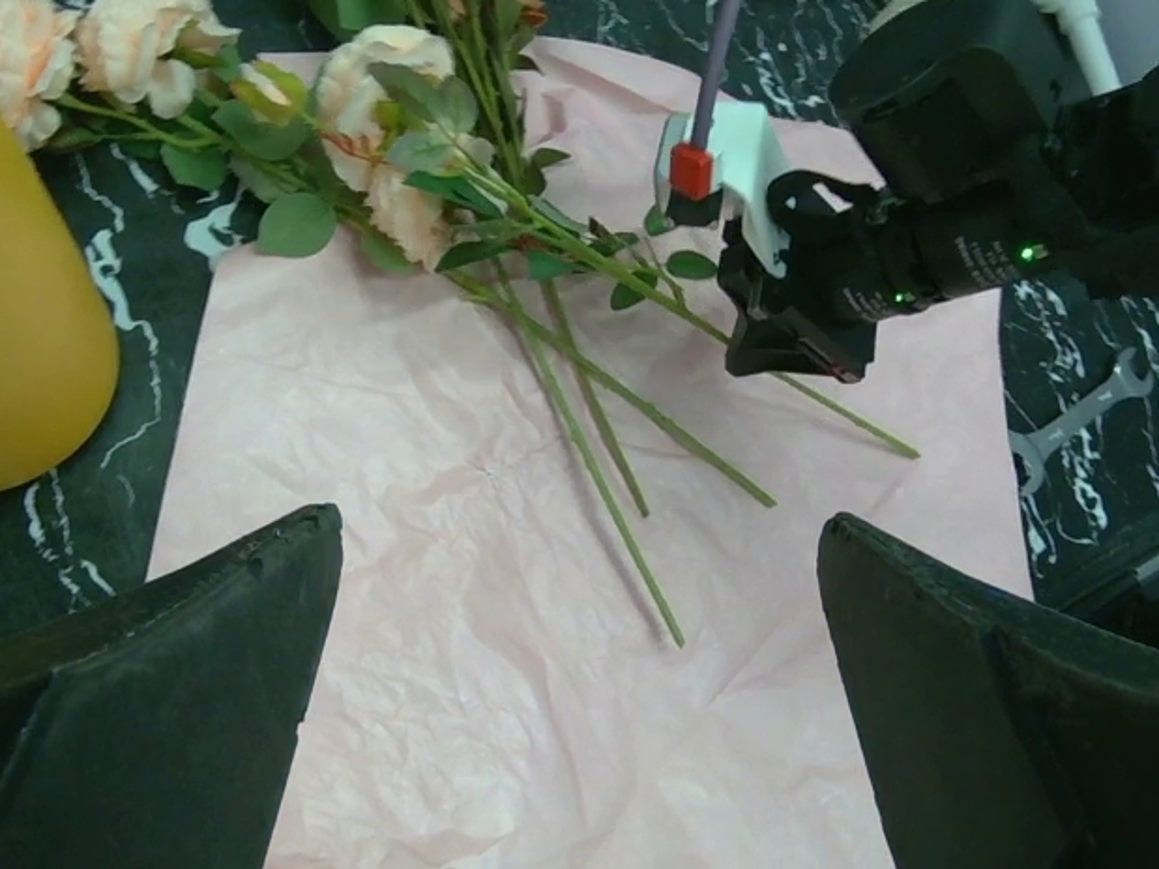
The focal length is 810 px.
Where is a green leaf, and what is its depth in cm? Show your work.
Location: (296, 221)
Opposite edges: (259, 225), (336, 225)
Apparent span = 336 - 259 = 77 px
Physical span ~ 3.7 cm
Depth = focal length * physical span / apparent span = 810 * 3.7 / 77 = 38.9 cm
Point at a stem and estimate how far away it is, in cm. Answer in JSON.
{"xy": [551, 289], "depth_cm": 47.9}
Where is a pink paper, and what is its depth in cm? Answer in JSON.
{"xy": [523, 738], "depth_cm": 40.9}
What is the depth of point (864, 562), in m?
0.126
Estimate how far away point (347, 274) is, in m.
0.430
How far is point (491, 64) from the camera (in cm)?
45.9
